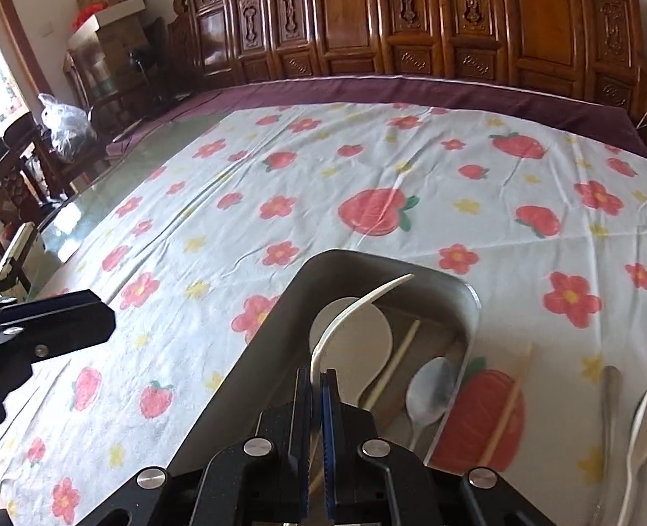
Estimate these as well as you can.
The camera sees the spot at column 167, row 110 at a depth of 1.390 m.
Along the optical axis, the pale chopstick at column 396, row 365 lies beyond the metal spoon at column 431, row 389 by 0.032 m.
From where the picture was taken, the grey metal tray at column 373, row 261 is about 0.228 m away.
Measured from the camera, the big white spoon at column 369, row 337 is 0.217 m away.
The depth of the spot at column 171, row 280 is 0.340 m.
In the comparison between the spot at column 311, row 235 and the spot at column 529, row 449, the closer to the camera is the spot at column 529, row 449.
From the viewpoint, the spot at column 214, row 253 is farther than the spot at column 492, row 344 by approximately 0.137 m.
From the viewpoint of this photo, the spot at column 363, row 203 is 0.359 m away.
